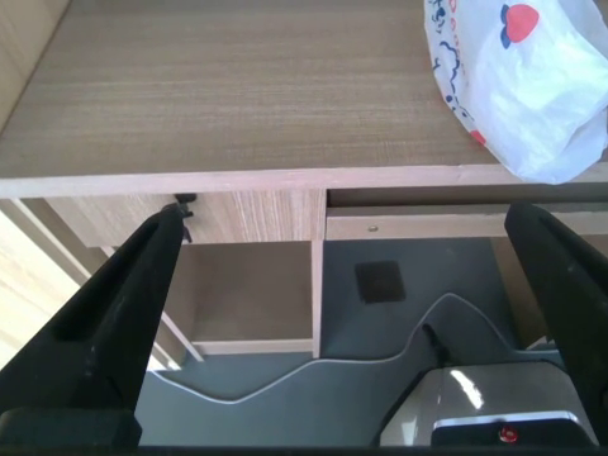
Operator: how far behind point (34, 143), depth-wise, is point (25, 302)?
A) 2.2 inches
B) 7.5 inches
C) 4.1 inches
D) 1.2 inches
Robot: B
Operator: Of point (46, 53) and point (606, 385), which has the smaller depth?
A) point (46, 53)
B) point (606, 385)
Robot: B
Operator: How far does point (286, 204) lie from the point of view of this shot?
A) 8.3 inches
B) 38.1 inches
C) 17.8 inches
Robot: C
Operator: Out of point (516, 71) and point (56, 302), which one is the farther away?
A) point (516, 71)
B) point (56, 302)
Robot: B
